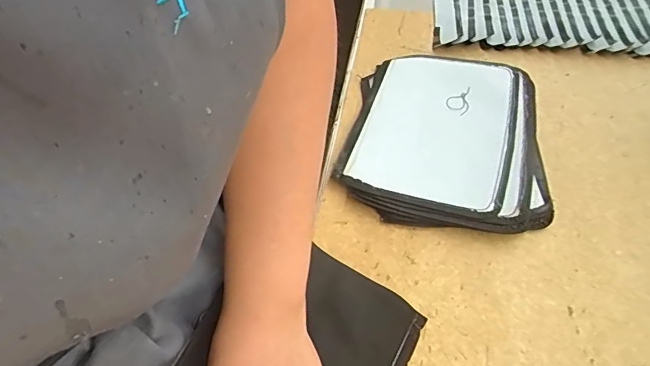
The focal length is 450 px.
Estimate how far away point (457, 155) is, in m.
0.456
